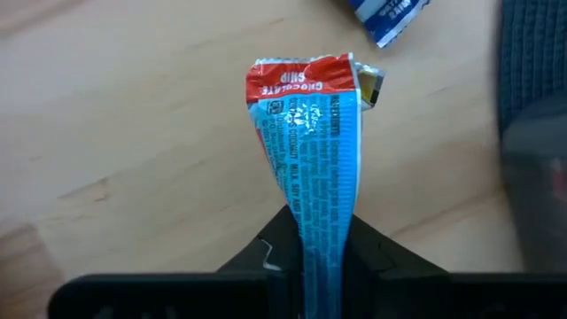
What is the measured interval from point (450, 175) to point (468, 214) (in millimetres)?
22

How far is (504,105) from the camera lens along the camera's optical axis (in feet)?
0.417

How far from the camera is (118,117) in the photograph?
115 millimetres

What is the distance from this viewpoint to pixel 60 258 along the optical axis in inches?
4.72

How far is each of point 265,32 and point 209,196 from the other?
7.2 centimetres

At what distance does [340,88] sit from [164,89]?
0.076m

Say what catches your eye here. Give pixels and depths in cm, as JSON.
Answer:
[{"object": "light blue granola bar", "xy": [309, 151], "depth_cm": 7.5}]

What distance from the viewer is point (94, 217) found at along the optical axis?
0.391 ft

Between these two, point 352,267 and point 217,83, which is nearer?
point 352,267

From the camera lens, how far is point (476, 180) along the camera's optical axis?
134 millimetres

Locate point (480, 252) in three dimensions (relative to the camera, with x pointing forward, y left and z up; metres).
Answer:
(0.139, -0.095, -0.044)

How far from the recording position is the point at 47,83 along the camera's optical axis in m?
0.110

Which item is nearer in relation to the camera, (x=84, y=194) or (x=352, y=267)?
(x=352, y=267)

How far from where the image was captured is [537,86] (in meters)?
0.126

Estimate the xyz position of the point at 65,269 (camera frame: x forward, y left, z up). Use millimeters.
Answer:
(121, 94, -46)

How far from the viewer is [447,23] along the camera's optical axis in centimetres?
12.3

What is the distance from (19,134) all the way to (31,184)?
0.80 inches
